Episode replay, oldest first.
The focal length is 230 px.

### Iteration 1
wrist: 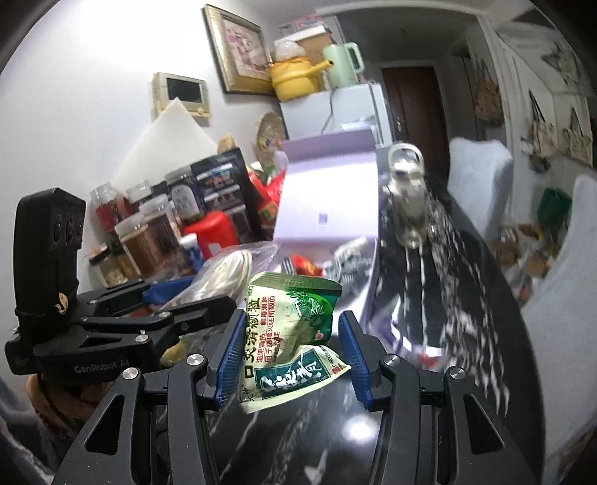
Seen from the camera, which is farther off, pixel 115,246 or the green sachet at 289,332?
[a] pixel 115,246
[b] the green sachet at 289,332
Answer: a
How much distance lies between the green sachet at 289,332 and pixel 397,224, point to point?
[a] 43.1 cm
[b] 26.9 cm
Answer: a
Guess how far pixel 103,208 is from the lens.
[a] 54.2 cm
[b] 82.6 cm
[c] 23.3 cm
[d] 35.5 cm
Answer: d

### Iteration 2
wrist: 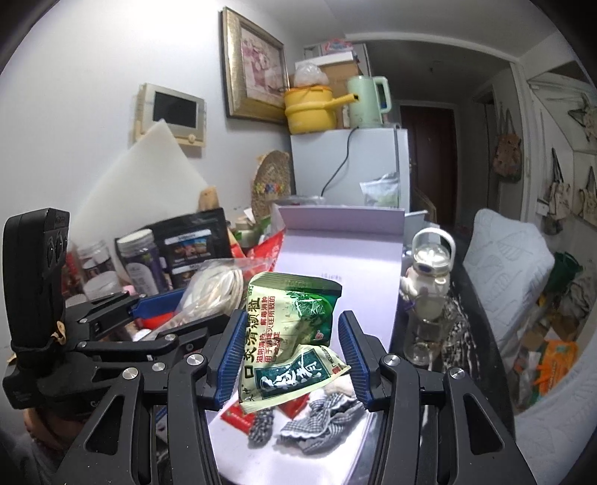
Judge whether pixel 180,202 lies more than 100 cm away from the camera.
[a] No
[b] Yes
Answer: a
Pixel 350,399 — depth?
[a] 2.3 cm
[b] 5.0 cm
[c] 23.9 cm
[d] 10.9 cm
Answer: c
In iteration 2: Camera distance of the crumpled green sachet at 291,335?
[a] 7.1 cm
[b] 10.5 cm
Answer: b
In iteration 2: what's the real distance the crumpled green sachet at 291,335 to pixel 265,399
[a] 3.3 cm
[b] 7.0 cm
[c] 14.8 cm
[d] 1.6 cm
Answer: a
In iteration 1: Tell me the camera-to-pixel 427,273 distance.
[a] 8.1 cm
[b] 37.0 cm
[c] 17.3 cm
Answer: b
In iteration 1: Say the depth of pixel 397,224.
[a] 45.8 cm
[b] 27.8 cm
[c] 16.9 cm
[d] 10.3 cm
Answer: a
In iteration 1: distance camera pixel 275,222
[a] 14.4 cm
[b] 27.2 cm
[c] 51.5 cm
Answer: c
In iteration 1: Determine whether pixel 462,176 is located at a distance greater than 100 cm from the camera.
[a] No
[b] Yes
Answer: a
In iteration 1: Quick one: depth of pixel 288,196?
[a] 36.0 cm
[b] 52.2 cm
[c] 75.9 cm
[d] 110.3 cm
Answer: b
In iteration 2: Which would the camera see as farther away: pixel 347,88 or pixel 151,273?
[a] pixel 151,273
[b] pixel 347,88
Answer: b
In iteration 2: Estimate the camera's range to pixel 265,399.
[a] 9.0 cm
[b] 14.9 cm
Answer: a
